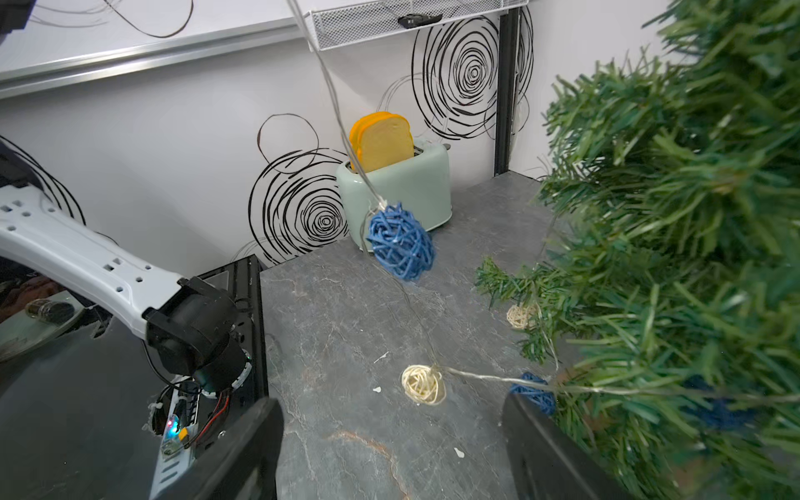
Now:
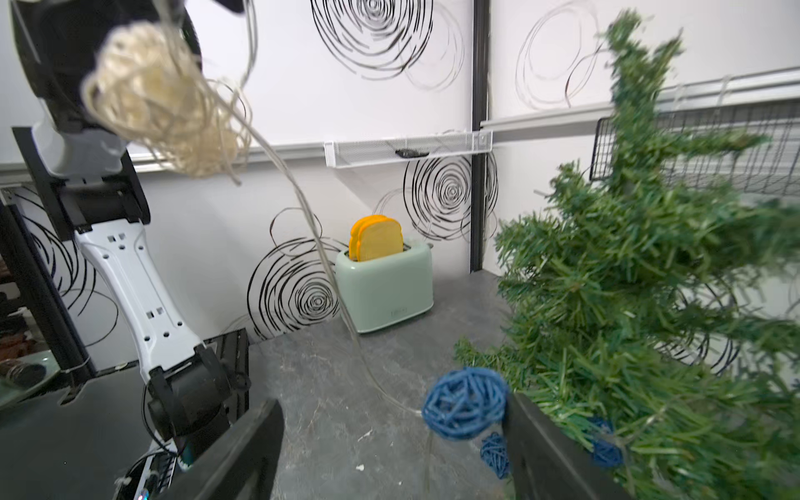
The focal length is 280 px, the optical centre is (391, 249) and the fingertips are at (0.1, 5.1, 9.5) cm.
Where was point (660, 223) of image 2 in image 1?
out of view
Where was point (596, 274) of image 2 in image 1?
[772, 154]
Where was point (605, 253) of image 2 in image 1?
[795, 108]
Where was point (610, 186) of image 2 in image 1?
out of view
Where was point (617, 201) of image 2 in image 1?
out of view
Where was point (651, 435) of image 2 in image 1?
out of view
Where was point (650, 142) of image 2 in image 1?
out of view
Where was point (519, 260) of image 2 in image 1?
[589, 145]
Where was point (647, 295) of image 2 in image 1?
out of view
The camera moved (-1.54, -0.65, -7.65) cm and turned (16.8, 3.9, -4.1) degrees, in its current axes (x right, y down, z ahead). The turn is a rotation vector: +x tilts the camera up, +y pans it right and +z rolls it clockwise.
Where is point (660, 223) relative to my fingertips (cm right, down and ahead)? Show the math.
Match in image 1: out of view, so can't triangulate
Depth by eye ≈ 16.6 cm
Right of the camera ≈ 16.0 cm
Down from the camera ≈ -1.4 cm
Offset = (right, down, depth) − fingertips = (16.0, -1.4, 16.6) − (0.1, 5.1, 9.5) = (15.9, -6.5, 7.1) cm
Is that point where the fingertips would close? no
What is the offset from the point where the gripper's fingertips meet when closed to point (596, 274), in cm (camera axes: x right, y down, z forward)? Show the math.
Match in image 1: (772, 154)
Lens distortion: small
With the camera's turn undone = (772, 154) rotated by (-16.8, -3.9, 4.1) degrees = (712, 267)
Shift in x = 712 − 596 = 116 px
Pixels from centre = 712 − 391 = 321 px
Depth = (focal length × move right − pixels from centre × move ahead) ÷ shift = (280 × (-1.54) − 321 × (-7.65)) ÷ 116 = (-431.2 − (-2455.65)) ÷ 116 = 2024.45 ÷ 116 = 17.5 cm
Right of the camera = (x − centre x) × depth ÷ focal length = (596 − 391) × 17.5 ÷ 280 = 12.8 cm
Down from the camera = (y − centre y) × depth ÷ focal length = (274 − 249) × 17.5 ÷ 280 = 1.6 cm
Offset = (right, down, depth) − fingertips = (12.8, 1.6, 17.5) − (0.1, 5.1, 9.5) = (12.7, -3.5, 8.0) cm
Is that point where the fingertips would close? no
